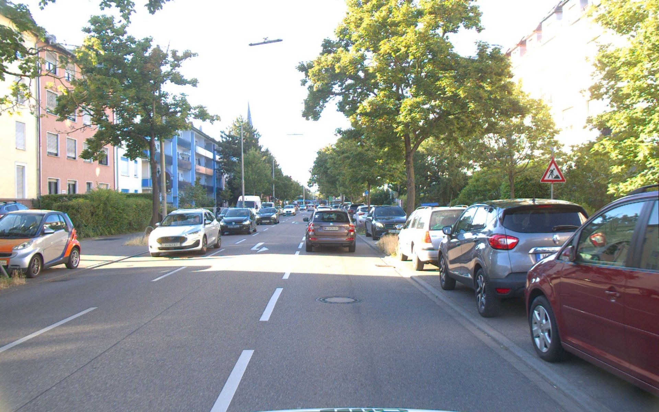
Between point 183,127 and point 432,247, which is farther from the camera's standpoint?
point 183,127

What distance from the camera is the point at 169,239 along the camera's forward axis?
60.3ft

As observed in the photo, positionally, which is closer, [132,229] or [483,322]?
[483,322]

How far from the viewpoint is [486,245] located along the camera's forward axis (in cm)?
771

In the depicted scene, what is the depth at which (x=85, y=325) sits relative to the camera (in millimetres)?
7547

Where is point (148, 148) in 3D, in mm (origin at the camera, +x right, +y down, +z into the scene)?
(-8777, -2447, 26135)

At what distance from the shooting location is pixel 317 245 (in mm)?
18104

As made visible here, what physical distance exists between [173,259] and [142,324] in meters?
11.0

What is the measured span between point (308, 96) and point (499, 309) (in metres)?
14.9

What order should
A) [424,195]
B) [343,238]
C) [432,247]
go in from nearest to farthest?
1. [432,247]
2. [343,238]
3. [424,195]

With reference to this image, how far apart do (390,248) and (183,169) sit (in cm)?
6264

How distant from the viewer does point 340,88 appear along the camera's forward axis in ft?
63.9

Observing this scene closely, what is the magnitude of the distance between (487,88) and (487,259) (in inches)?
425

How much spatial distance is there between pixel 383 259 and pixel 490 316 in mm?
9254

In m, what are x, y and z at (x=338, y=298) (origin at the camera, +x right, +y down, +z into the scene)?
(0.07, 1.53, 9.35)

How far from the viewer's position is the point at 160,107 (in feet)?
83.4

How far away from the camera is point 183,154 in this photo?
76.4 m

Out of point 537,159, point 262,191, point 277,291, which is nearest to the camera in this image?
point 277,291

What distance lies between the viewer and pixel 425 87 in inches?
634

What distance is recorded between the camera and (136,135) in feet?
81.6

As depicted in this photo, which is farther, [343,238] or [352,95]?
[352,95]

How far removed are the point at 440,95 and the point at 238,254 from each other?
8.18 metres

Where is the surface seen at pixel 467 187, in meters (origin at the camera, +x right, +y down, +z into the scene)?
(8.56, -0.92, 35.63)
